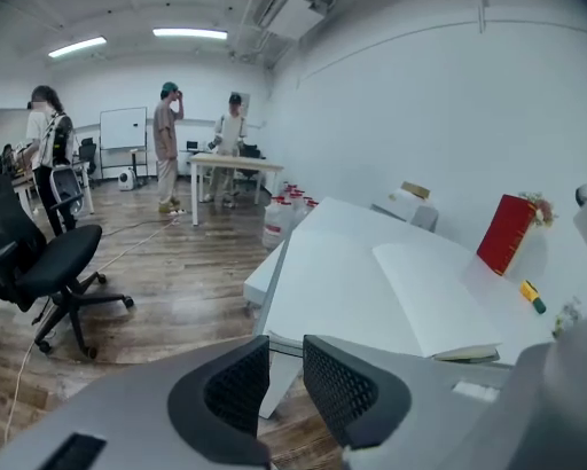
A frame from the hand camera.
Q1. At what distance from the camera does the spot at pixel (212, 119) appear (meters)?
A1. 3.73 meters

Q2. Looking at this photo, is the spot at pixel (237, 220) farther from the camera than the spot at pixel (260, 107)? Yes or no?
A2. no

Q3. Measure the straight-line distance from the spot at pixel (260, 107) to the spot at pixel (244, 258). (Unit: meters)
A3. 4.36 meters

Q4. Along the viewing direction, how far away is the spot at pixel (145, 161) (meters)?
A4. 3.48 meters

